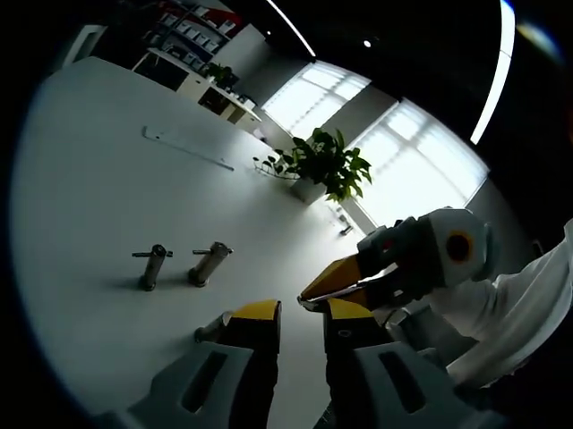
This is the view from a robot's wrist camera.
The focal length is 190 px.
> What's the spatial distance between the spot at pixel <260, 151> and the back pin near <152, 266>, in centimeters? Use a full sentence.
The estimated distance from the back pin near <152, 266> to the spot at pixel <260, 151> is 93.7 cm.
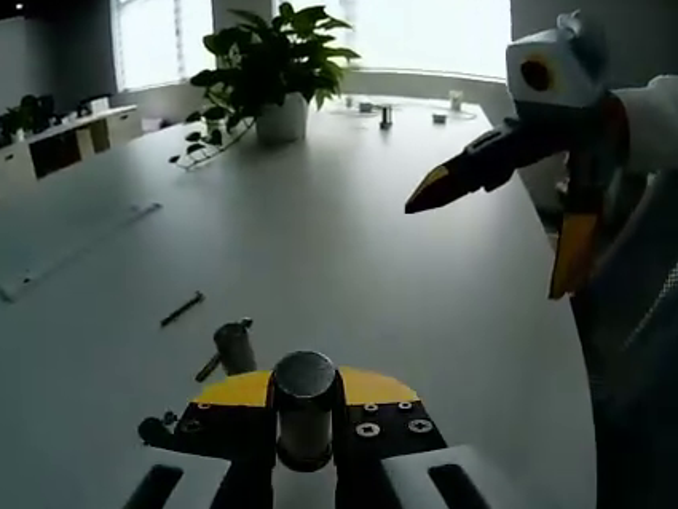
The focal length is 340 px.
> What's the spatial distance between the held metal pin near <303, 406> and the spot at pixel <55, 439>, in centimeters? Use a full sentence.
The estimated distance from the spot at pixel <55, 439> to the held metal pin near <303, 406> is 20.7 cm.
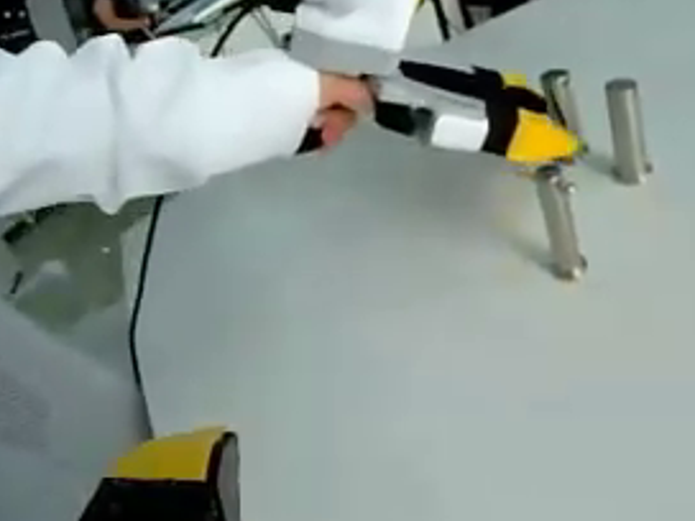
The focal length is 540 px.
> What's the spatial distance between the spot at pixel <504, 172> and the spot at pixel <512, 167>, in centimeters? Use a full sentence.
The estimated distance from the spot at pixel <512, 167> to the spot at pixel <504, 172> is 0.7 cm.
